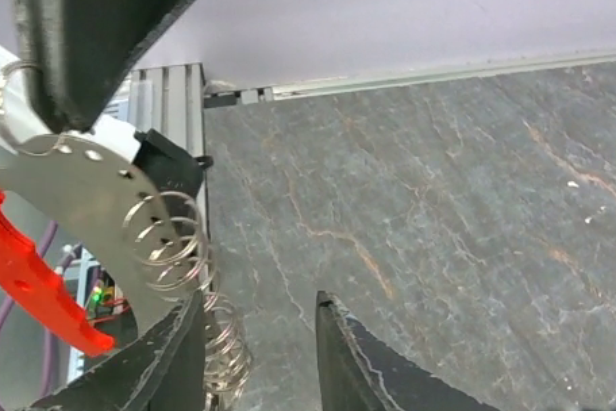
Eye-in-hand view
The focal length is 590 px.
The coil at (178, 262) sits 3.7 centimetres from the gripper's fingertips.
